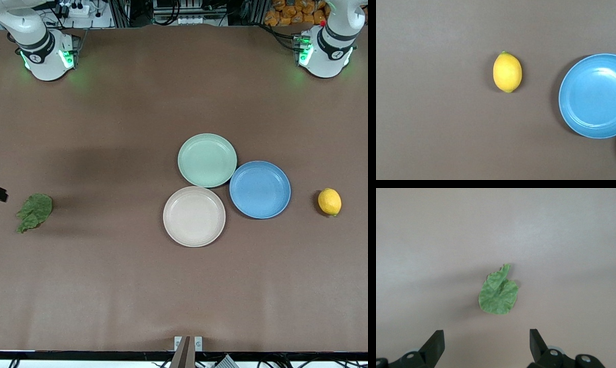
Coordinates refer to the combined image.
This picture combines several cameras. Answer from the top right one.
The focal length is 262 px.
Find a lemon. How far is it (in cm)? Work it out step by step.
Position in the image: (508, 72)
Opposite edges: (499, 88), (515, 57)
Size in pixels = √((515 - 499)² + (88 - 57)²) = 35 px
Real size ≈ 7.7 cm
Depth = focal length × real size / size in pixels = 262 × 7.7 / 35 = 57.6 cm
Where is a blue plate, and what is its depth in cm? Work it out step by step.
Position in the image: (602, 95)
Opposite edges: (601, 54), (601, 138)
Size in pixels = 138 - 54 = 84 px
Real size ≈ 19.5 cm
Depth = focal length × real size / size in pixels = 262 × 19.5 / 84 = 60.8 cm
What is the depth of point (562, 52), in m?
0.606
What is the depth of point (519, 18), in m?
0.596
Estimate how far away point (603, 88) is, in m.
0.611
